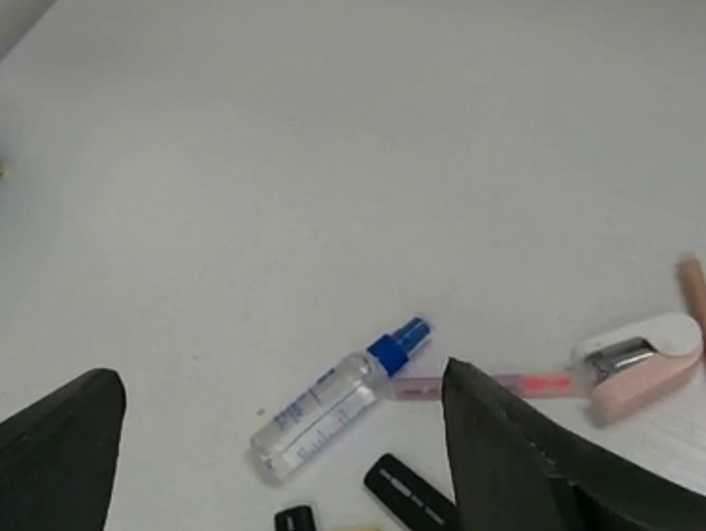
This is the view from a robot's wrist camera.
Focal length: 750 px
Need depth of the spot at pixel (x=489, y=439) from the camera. 11.9 cm
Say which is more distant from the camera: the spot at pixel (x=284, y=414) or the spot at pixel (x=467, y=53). the spot at pixel (x=467, y=53)
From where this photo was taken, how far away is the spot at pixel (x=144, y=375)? 52.0 cm
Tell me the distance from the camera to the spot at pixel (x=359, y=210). 54.1 cm
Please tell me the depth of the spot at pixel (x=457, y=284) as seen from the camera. 48.6 cm
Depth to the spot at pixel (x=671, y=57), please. 53.4 cm
